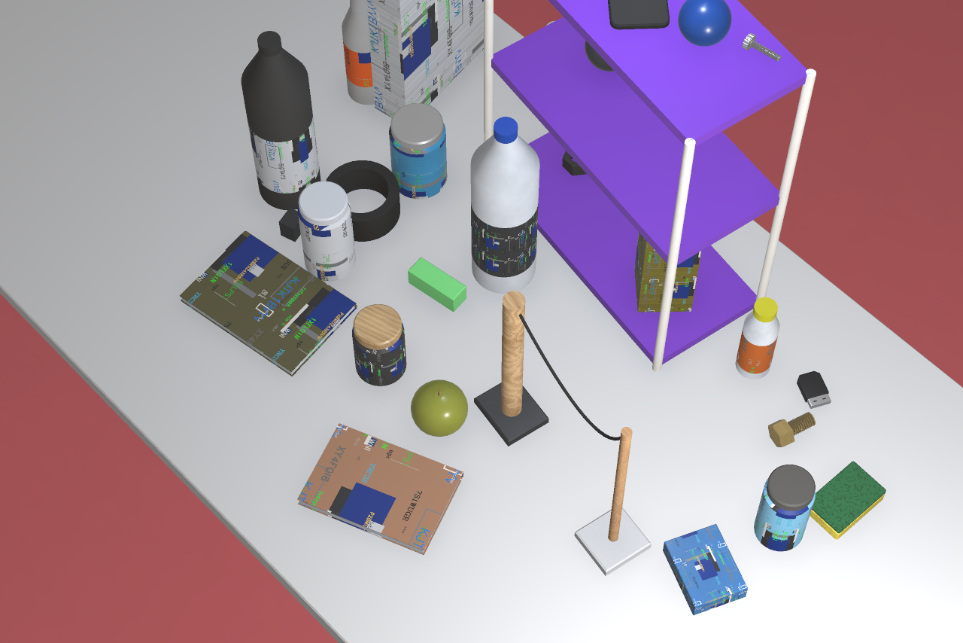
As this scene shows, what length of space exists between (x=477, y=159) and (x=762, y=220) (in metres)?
1.277

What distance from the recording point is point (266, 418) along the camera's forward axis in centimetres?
250.0

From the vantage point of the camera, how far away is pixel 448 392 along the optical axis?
2.443m

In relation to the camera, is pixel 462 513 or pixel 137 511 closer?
pixel 462 513

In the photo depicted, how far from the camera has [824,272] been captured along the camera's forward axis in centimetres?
351.5

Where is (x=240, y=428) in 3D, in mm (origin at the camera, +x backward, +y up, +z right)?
(-2492, -140, -314)

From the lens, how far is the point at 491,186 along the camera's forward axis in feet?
7.895

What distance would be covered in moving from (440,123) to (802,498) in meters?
0.720

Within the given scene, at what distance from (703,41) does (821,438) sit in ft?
1.956

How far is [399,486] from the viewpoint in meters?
2.431

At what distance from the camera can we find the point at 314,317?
256.8 centimetres

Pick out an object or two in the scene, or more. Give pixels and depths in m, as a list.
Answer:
- plug (813,389): 2.508 m
- block (437,284): 2.574 m

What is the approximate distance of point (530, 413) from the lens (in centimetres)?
248.6

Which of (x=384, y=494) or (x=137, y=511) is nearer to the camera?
(x=384, y=494)

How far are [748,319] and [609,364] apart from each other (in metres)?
0.204

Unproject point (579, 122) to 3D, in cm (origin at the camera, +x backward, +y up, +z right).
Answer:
(-244.2, 25.4, 12.5)

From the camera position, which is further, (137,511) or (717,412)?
(137,511)

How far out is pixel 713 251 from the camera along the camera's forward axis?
8.601ft
